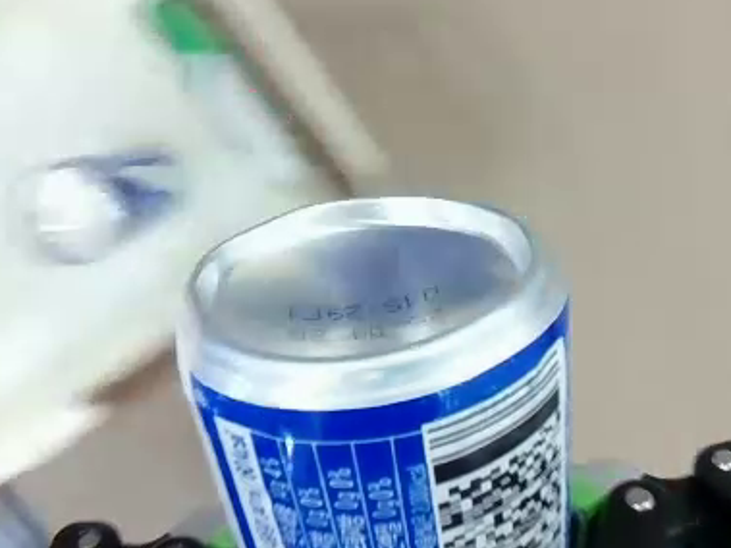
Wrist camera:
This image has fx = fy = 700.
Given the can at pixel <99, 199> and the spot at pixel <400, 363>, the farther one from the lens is the can at pixel <99, 199>.
